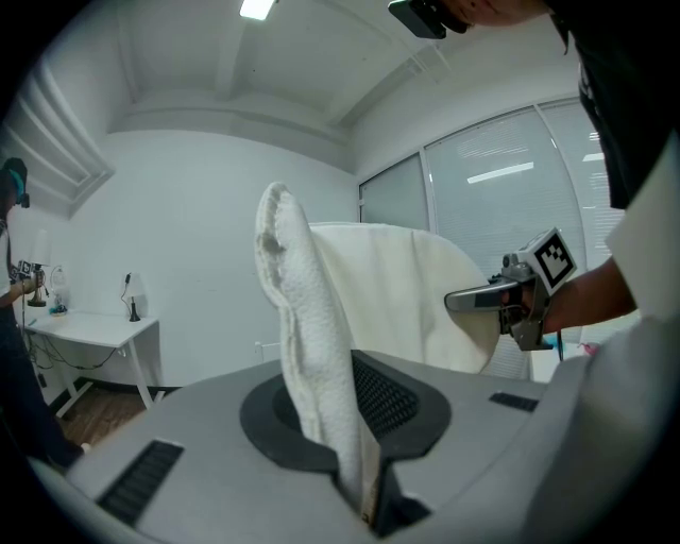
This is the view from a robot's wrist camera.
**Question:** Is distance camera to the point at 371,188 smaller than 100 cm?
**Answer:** No.

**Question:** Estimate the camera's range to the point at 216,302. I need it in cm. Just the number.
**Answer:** 122.9

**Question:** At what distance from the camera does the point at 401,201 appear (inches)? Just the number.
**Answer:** 63.1

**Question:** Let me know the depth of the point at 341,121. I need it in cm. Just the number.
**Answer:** 212.0

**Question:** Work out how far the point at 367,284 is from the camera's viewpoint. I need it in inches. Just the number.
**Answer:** 6.4

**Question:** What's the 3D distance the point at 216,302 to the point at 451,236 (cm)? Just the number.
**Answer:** 214.2

